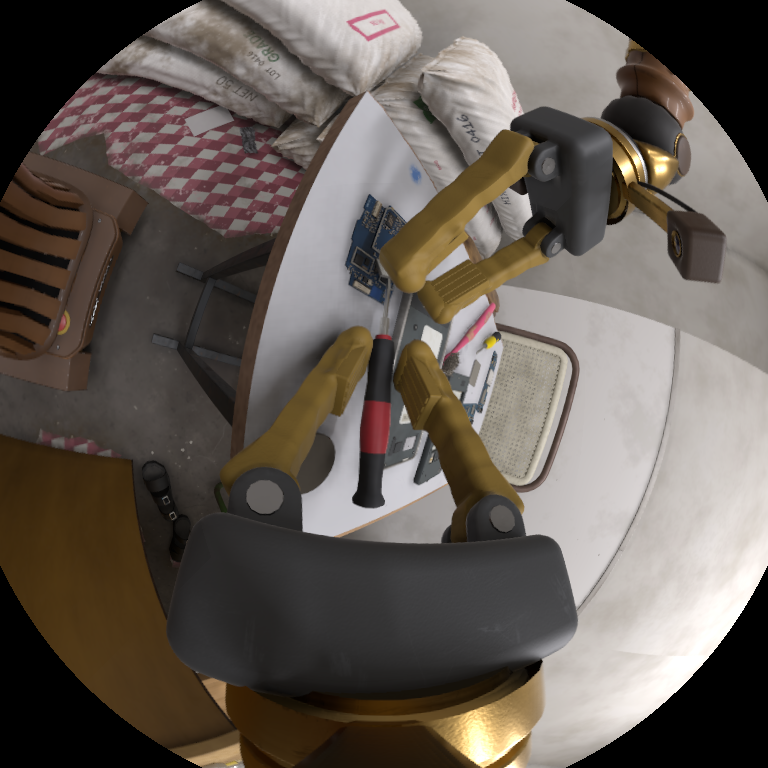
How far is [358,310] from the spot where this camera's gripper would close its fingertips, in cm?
3.2

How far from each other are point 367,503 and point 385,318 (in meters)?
0.098

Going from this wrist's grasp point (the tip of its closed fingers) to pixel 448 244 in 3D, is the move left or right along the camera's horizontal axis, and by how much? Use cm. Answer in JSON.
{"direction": "right", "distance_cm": 2.8}

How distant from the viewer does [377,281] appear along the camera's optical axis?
145 millimetres

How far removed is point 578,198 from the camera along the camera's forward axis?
7.4cm

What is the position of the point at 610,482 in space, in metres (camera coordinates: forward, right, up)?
(0.516, 0.683, -0.297)

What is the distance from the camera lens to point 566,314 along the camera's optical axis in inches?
26.88

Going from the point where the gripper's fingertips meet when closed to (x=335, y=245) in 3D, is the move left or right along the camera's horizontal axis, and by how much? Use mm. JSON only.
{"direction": "left", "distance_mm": 24}

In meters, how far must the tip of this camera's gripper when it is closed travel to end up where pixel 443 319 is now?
0.041

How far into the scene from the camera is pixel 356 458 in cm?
17.9

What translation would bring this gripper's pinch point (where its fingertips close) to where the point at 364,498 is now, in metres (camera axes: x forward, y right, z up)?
(-0.016, -0.009, -0.072)

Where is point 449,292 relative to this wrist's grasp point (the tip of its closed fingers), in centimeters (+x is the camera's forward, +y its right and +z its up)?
(0.3, 3.8, 3.9)

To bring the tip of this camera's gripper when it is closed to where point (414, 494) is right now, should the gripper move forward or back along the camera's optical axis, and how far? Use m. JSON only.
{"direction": "forward", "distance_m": 0.159}

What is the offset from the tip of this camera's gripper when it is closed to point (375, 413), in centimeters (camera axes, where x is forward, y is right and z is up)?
(-0.9, -0.4, -2.9)

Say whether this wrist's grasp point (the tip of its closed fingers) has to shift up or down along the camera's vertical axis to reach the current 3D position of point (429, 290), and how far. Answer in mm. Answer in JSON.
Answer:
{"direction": "up", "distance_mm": 41}

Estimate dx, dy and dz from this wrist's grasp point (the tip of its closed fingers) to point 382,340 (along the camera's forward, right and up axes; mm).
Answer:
(-3, 0, 8)

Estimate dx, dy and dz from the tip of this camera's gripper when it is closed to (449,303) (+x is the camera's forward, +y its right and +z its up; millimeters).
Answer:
(2, 37, 31)

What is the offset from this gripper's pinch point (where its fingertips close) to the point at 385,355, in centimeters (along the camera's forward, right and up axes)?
(-0.4, 0.1, 0.0)
